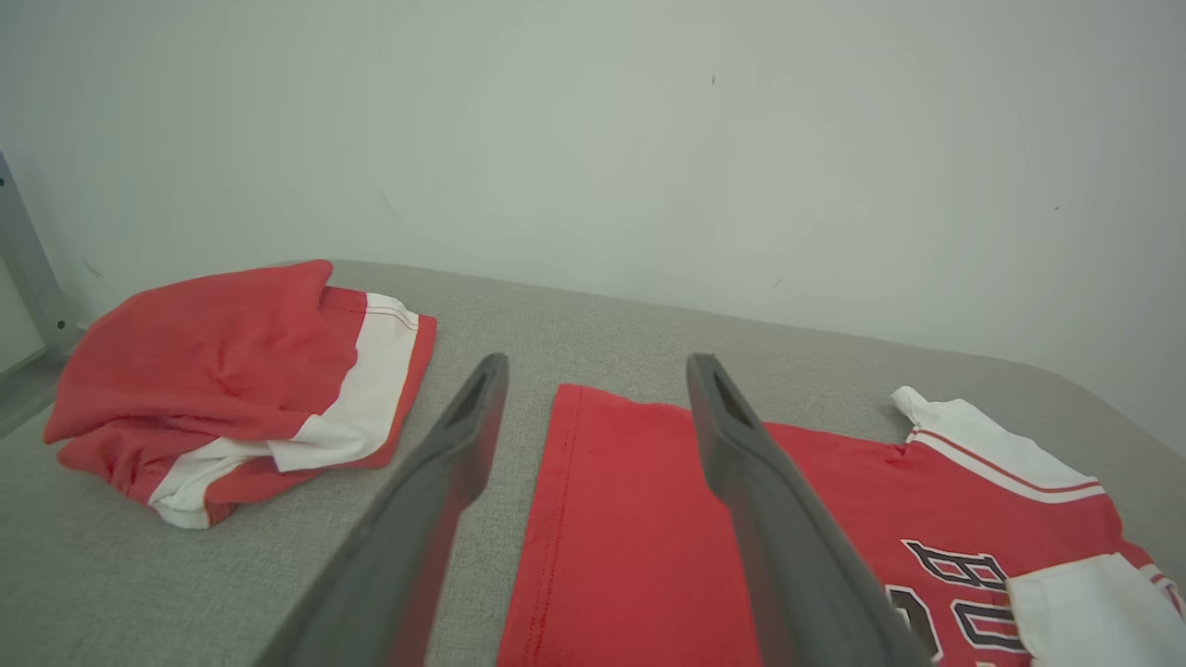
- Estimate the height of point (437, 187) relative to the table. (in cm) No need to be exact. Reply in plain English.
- Point (437, 187) is 4cm above the table.
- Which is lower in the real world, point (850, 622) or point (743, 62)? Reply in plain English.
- Of point (850, 622) and point (743, 62), point (850, 622) is lower.
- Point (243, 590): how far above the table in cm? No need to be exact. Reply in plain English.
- Relative to the table, the height of point (243, 590) is 0cm.
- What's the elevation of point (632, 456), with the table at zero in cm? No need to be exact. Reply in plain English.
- Relative to the table, the height of point (632, 456) is 0cm.
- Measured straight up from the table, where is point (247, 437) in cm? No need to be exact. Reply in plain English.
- Relative to the table, the height of point (247, 437) is 4cm.
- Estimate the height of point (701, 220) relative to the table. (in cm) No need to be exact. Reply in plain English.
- Relative to the table, the height of point (701, 220) is 3cm.
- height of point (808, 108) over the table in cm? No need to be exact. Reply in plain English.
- Measured up from the table, point (808, 108) is at 18cm.
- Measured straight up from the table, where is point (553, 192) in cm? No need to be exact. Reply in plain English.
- Point (553, 192) is 5cm above the table.
